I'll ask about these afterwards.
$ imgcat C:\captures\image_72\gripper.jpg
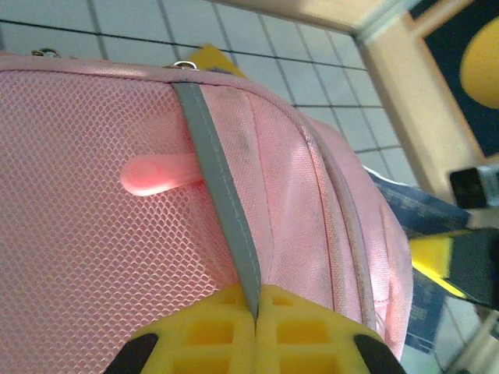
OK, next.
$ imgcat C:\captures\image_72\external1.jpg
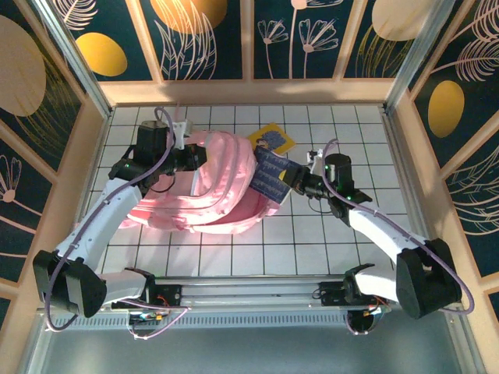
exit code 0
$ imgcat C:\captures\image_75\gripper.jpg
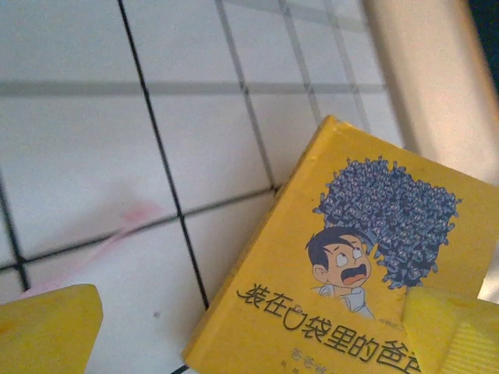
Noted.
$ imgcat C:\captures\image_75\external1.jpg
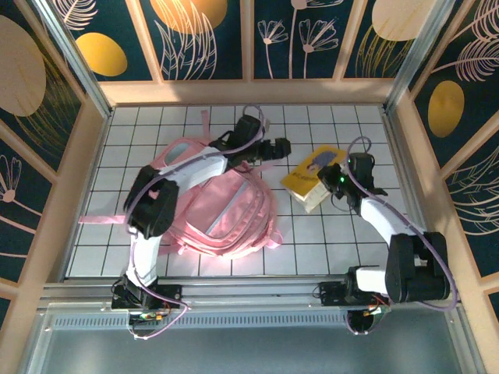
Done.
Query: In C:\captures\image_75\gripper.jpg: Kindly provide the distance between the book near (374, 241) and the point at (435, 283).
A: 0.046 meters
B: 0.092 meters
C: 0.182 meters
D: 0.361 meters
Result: A: 0.046 meters
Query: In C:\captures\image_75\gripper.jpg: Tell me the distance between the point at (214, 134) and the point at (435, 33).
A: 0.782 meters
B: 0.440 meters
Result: B: 0.440 meters
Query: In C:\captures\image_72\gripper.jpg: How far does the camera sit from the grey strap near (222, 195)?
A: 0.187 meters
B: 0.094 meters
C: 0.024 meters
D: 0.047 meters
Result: B: 0.094 meters
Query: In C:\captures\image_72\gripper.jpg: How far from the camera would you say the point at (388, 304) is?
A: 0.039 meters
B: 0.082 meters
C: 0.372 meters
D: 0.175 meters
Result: D: 0.175 meters
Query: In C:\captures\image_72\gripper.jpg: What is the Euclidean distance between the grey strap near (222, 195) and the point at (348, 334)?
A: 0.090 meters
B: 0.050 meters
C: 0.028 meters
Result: B: 0.050 meters
